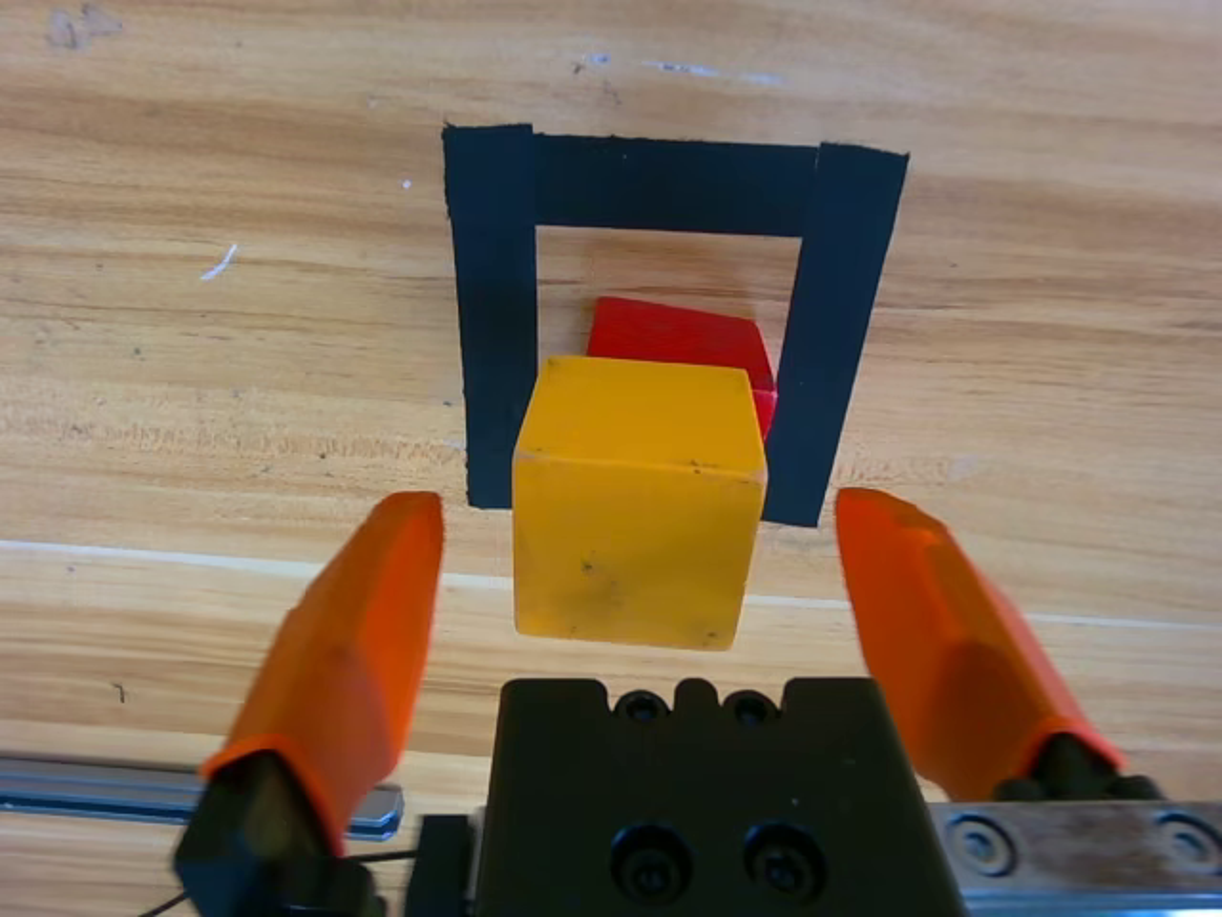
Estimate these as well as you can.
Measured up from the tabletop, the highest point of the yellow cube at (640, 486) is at 8 centimeters.
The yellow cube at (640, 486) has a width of 4 centimeters.
